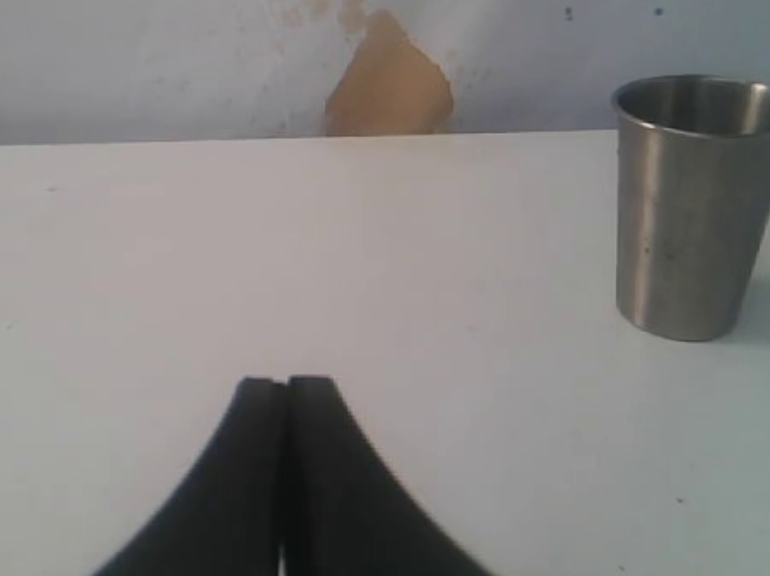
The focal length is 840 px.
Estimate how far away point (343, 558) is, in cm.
7.2
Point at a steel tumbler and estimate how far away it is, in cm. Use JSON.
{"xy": [695, 205], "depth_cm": 39.9}
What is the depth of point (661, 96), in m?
0.45
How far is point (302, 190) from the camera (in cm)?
66.1
